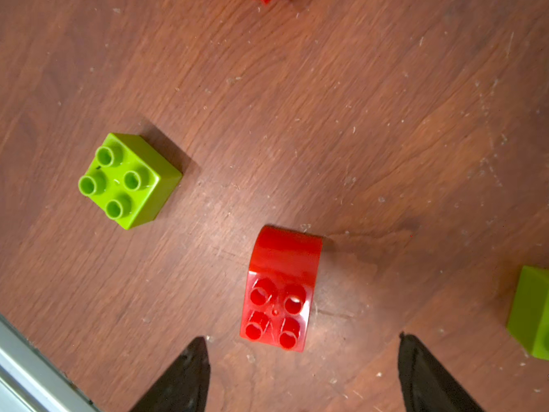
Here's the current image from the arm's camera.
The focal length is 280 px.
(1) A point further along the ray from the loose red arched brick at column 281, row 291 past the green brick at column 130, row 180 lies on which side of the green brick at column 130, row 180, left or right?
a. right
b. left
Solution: b
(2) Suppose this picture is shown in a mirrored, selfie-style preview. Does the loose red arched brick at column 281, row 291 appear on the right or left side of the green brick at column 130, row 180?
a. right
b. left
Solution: b
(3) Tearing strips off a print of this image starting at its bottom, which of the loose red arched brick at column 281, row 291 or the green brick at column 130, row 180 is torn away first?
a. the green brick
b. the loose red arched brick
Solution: b
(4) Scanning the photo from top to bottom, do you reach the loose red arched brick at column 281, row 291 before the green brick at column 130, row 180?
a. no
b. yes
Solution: a
